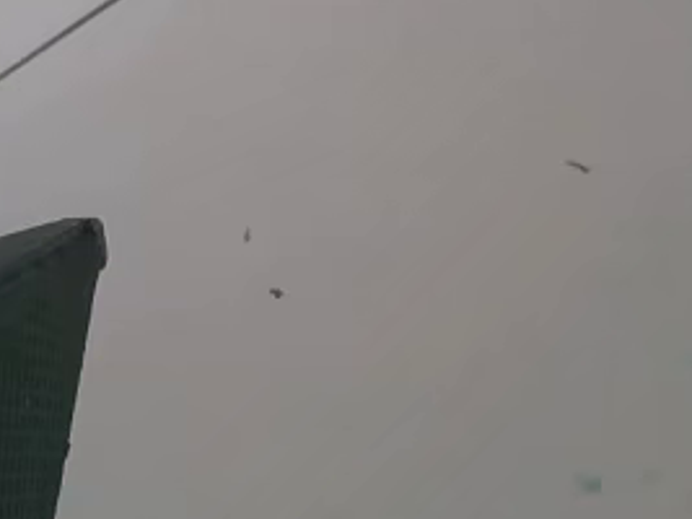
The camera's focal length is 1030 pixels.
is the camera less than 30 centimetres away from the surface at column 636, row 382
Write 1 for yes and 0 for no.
1
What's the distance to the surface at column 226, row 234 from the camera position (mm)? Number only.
230
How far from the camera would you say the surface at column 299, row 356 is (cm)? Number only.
21
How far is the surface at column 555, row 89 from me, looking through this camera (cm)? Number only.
27
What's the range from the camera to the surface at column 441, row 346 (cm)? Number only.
21
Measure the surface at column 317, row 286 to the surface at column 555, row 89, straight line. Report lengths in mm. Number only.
92
